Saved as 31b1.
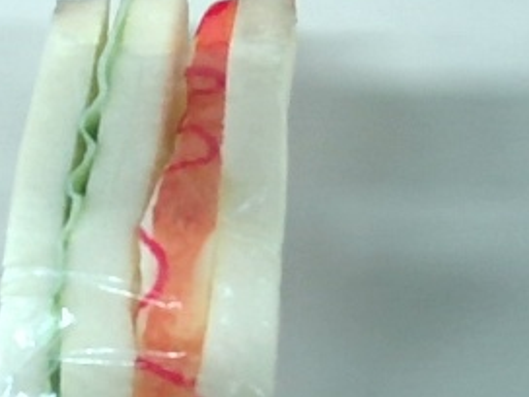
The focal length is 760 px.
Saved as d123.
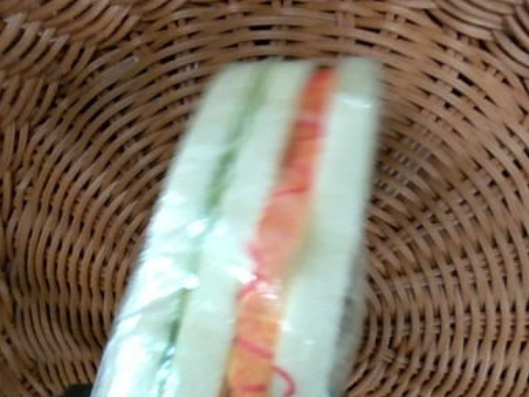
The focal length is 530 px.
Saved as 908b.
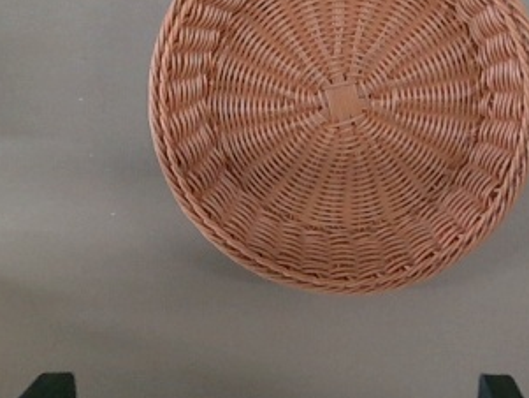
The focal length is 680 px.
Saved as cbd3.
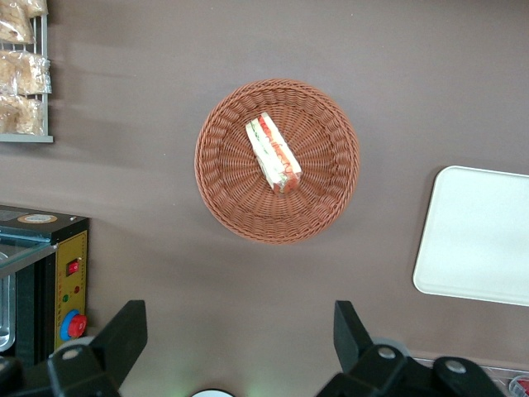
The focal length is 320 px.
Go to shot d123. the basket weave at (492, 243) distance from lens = 17.9 centimetres
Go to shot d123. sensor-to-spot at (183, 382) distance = 12.2 centimetres
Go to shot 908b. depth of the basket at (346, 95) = 54.0 centimetres
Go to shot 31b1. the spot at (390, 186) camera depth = 23.1 centimetres
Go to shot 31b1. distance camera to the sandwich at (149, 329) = 10.4 centimetres
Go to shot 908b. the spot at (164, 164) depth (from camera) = 52.9 centimetres
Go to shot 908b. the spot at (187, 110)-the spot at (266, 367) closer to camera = The spot at (187, 110)
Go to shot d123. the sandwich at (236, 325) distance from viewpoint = 12.5 centimetres
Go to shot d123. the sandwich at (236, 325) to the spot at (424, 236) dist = 8.7 centimetres
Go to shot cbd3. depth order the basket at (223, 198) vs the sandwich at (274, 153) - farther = The basket
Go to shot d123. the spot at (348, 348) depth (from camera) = 12.9 centimetres
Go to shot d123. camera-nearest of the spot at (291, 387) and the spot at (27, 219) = The spot at (291, 387)
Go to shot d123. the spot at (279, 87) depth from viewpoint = 15.0 centimetres
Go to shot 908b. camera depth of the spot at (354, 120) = 54.4 centimetres
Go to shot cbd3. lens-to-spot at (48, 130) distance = 62.3 centimetres
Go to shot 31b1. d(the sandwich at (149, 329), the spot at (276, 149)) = 3.3 centimetres
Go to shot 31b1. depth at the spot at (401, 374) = 25.0 centimetres
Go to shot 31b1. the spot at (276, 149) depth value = 11.4 centimetres
